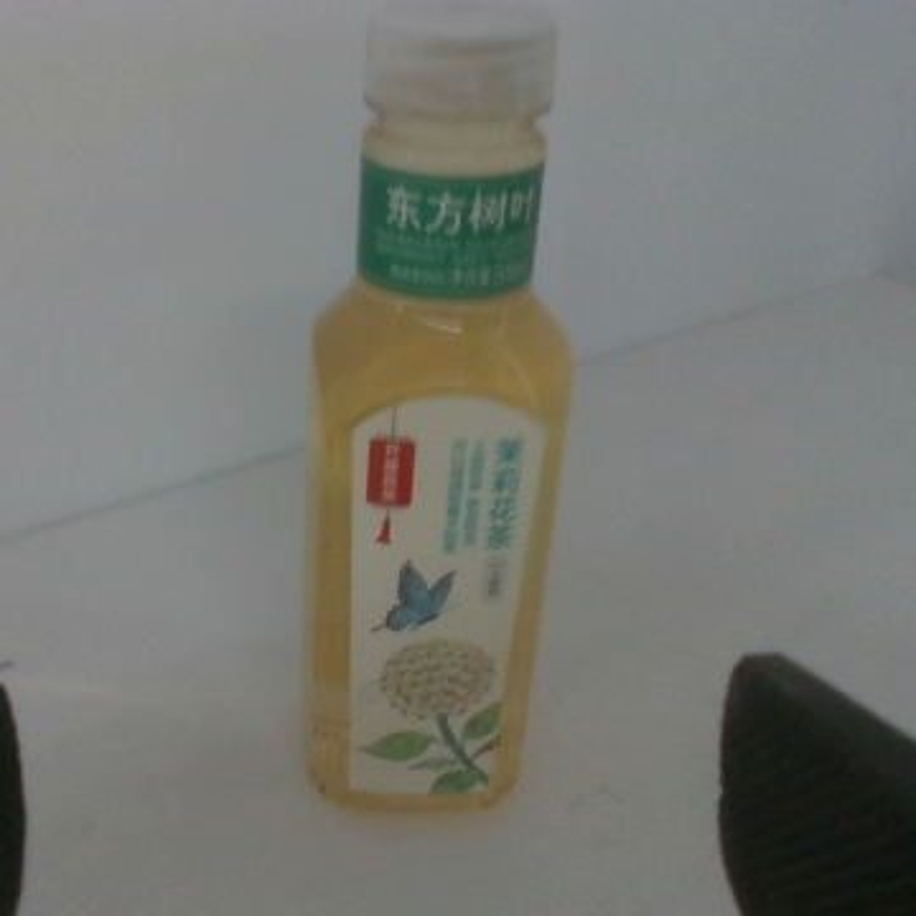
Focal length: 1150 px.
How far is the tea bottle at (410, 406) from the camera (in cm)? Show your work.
True size ~ 5.7 cm
Edge pixels: (315, 405), (567, 410)
Apparent size = sqrt((567 - 315)**2 + (410 - 405)**2) = 252 px
Distance from the camera = focal length * true size / apparent size = 1150 * 5.7 / 252 = 26.0 cm
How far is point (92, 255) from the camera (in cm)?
39.6
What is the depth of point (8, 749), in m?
0.117
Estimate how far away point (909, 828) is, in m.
0.083
